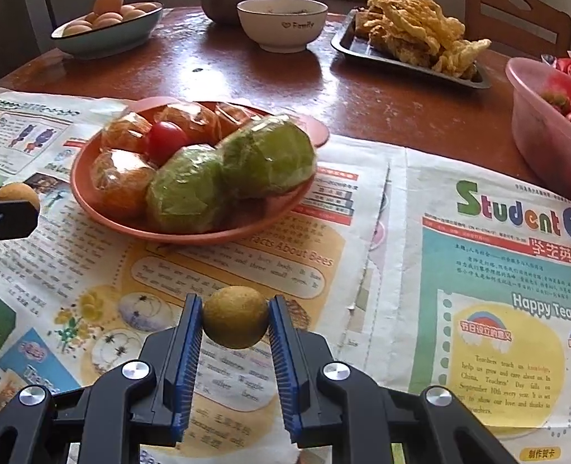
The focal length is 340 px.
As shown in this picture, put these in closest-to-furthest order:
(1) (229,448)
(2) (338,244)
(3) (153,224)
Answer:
(1) (229,448)
(3) (153,224)
(2) (338,244)

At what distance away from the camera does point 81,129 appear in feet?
0.853

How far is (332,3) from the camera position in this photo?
102.6 cm

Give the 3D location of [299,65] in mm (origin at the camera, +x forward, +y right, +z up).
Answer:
(366, 21, 192)

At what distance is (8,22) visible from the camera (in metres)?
0.561

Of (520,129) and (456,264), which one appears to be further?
(520,129)

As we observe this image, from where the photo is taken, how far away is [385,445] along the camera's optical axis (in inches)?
2.13

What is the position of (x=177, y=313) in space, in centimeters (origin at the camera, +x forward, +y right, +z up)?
(15.8, -5.1, -4.0)

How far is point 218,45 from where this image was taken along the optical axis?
413mm

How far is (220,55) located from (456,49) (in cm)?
29.9

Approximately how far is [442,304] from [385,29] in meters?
0.385

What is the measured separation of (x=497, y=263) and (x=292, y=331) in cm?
15.9

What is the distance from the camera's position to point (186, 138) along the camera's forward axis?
7.82 inches

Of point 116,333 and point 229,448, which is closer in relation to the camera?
point 229,448

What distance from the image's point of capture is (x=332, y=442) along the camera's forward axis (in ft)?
0.218

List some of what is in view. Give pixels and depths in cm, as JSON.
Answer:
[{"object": "plate", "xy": [183, 231], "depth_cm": 16.6}]

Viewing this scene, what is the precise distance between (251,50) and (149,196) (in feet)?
1.028

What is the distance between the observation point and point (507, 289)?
17.4 cm
